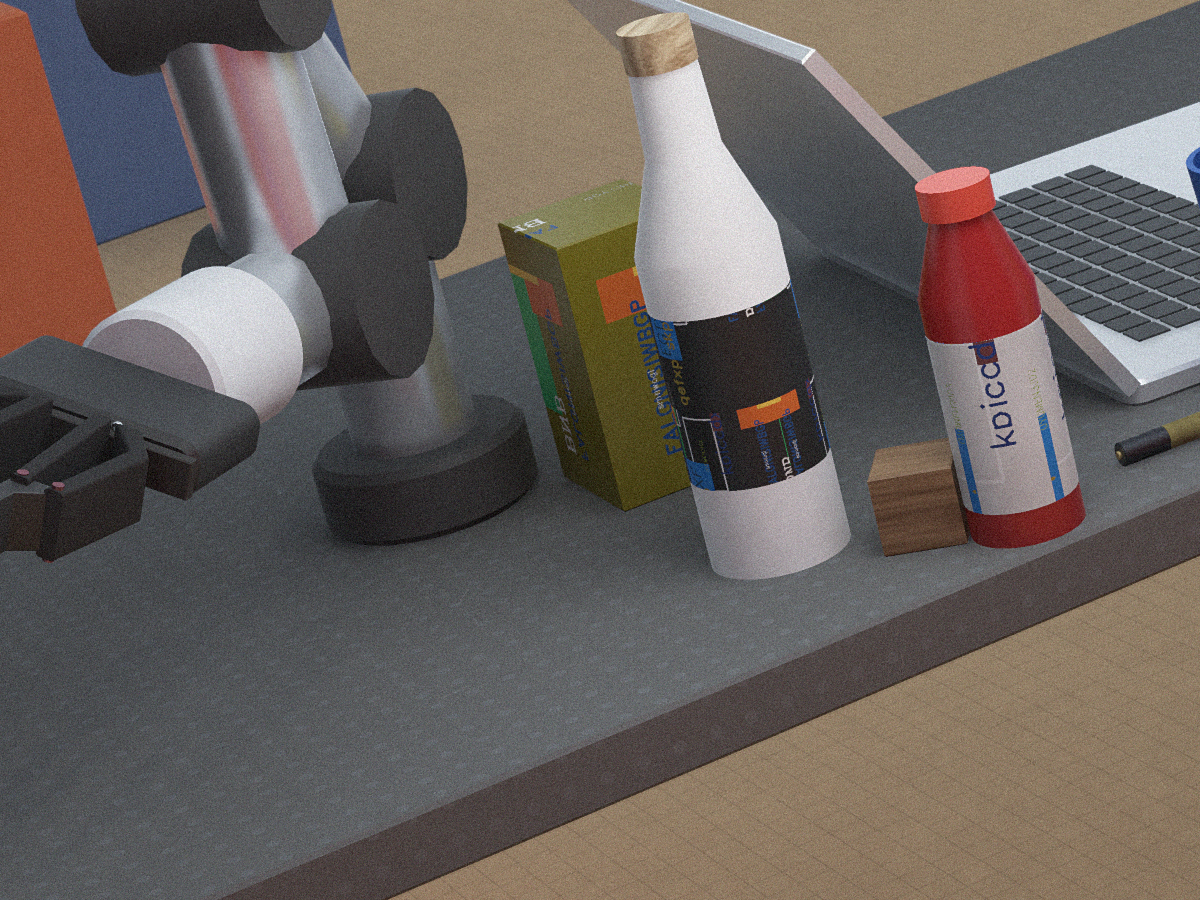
[request] How far does the block at column 917, row 498 lie from the point of view of this shot? A rough figure will do.
[reply] Looks like 5 ft.
[request] If you measured from the camera, would the spot at column 191, row 222 or the battery at column 1158, row 440 be closer?
[reply] The battery at column 1158, row 440 is closer.
[request] Is it the case that the spot at column 517, row 322 lies farther from the camera than the box at column 596, row 344? Write 1 for yes and 0 for no.
[reply] 1
[request] Tell me how far into the scene the bottle at column 726, row 326 sits, measured from the camera. A rough figure will do.
[reply] Somewhere near 5 ft.
[request] Has the spot at column 455, row 735 got more than 7.9 ft of space between it and the camera? Write 1 for yes and 0 for no.
[reply] 0
[request] From this vantage point, how far off is the spot at column 325, row 491? A rough figure will do.
[reply] 6 ft, roughly.
[request] Does the spot at column 257, row 258 fall at a range of less than 2 ft from the camera? Write 1 for yes and 0 for no.
[reply] 0
[request] Find the depth of the spot at column 719, row 514. A rough figure will do.
[reply] The depth is 5 ft.
